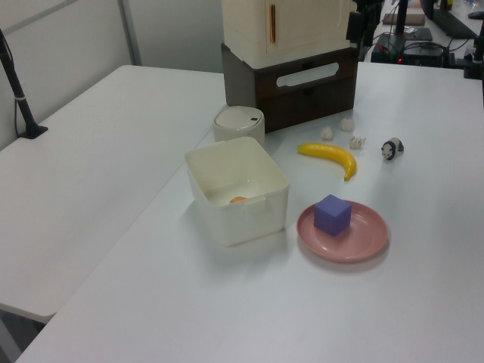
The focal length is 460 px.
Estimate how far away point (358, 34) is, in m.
0.984
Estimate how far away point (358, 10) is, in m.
0.993
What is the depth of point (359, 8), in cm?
99.0
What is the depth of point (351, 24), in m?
0.983
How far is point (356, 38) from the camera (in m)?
0.989
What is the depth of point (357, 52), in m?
1.029
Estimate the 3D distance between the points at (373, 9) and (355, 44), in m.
0.096
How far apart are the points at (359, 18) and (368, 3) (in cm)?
4.2
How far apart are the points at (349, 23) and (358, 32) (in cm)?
2.5
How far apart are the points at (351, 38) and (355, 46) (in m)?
0.028
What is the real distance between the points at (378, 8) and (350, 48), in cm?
12.7
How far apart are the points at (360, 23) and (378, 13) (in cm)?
12.6
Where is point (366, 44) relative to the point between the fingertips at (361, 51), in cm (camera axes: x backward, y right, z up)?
-2.9, 2.0, 2.6
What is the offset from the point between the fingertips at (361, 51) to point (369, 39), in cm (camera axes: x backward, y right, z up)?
-2.0, 2.5, 3.4
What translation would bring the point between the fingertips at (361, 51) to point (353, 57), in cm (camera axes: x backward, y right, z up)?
3.5, -2.6, -2.3
